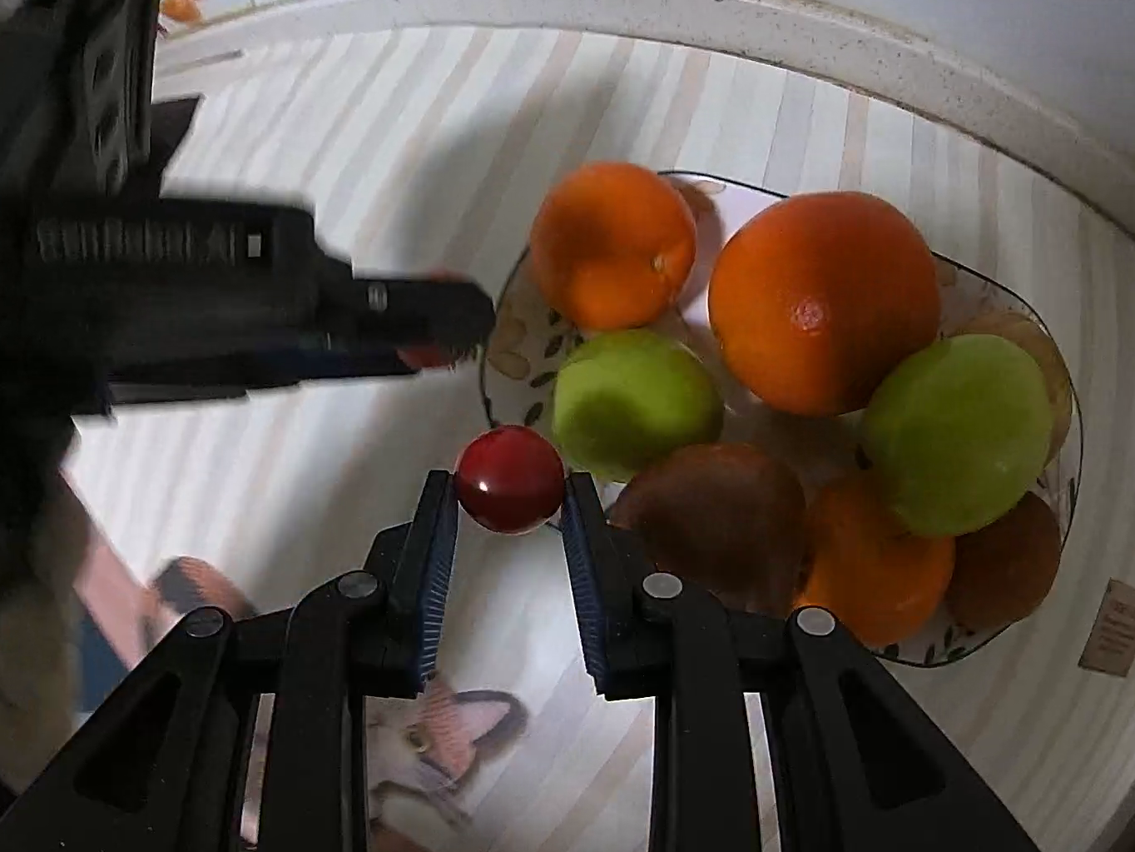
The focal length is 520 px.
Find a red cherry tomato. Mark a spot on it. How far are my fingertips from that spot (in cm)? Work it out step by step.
Where the fingertips would meet: pixel (511, 497), depth ≈ 12.9 cm
Red cherry tomato: pixel (508, 472), depth ≈ 11.1 cm
Forward = object depth - fingertip depth = 11.1 - 12.9 = -1.8 cm
Right of the fingertips ≈ -0.1 cm
Down from the fingertips ≈ -1.1 cm
Total distance = √(forward² + right² + down²) = √((-1.8)² + (-0.1)² + (-1.1)²) = 2.1 cm
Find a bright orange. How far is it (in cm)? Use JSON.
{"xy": [615, 231], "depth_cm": 16.6}
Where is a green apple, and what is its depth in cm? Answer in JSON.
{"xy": [633, 396], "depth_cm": 15.6}
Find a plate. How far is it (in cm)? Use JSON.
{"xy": [532, 341], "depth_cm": 21.4}
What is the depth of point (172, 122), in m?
0.43
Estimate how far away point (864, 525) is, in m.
0.12
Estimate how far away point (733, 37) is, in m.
0.22
